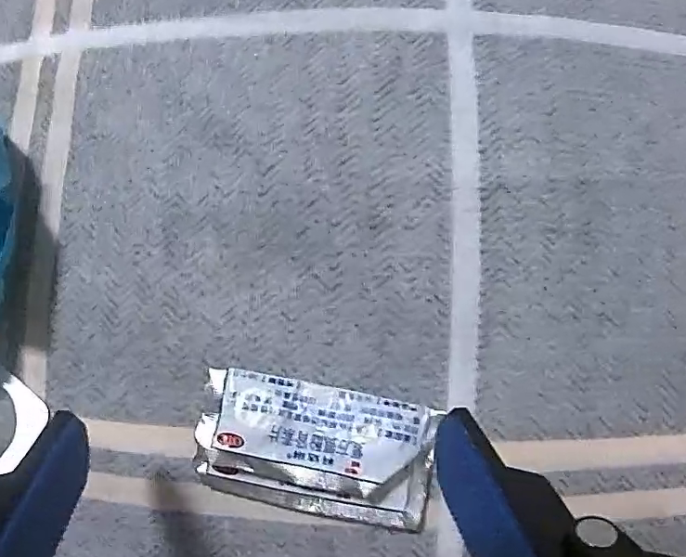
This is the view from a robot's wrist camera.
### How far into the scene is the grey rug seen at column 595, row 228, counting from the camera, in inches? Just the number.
5.6

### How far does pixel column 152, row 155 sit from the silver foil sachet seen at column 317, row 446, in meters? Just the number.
0.088

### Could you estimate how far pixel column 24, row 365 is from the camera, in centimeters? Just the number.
14.2

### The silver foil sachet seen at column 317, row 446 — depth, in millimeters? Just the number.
129

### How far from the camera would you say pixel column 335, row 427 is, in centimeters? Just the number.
13.0

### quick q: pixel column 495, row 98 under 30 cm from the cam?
Yes

